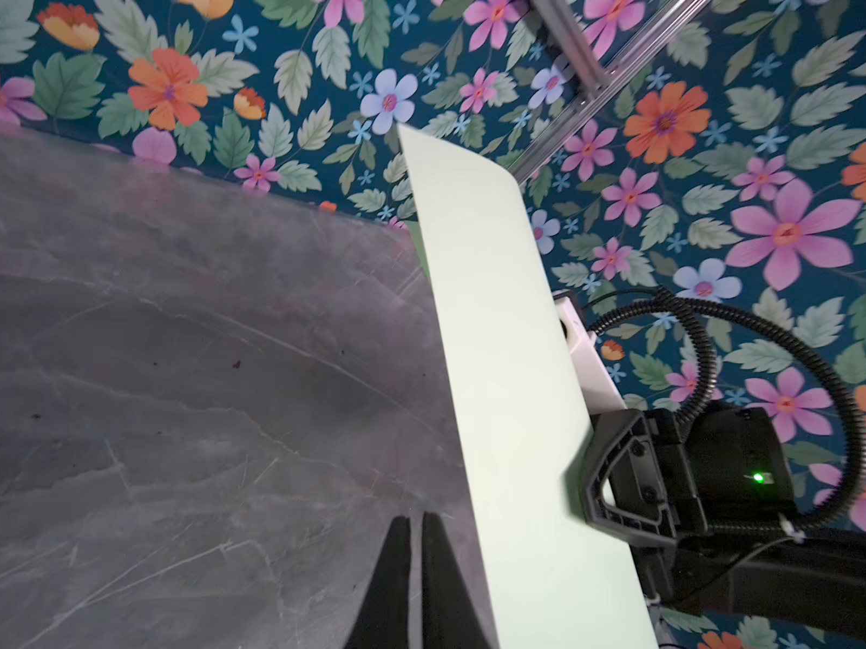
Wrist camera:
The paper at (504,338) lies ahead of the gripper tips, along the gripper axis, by 9 cm.
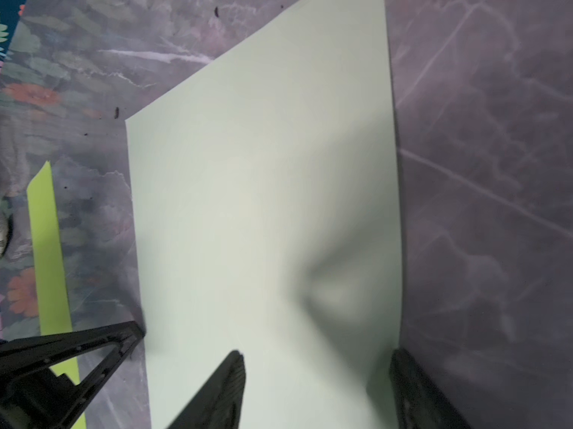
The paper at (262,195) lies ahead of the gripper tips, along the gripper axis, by 5 cm.
